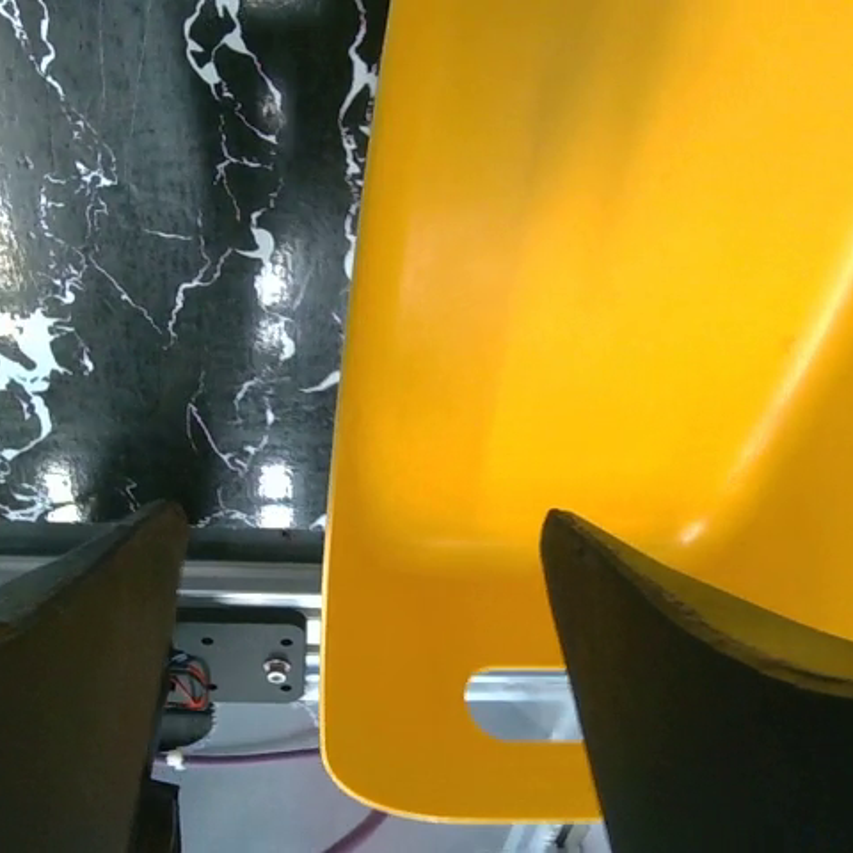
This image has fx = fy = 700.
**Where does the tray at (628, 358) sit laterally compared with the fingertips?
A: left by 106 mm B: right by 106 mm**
B

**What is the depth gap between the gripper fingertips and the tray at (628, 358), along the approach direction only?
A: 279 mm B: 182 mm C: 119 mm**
C

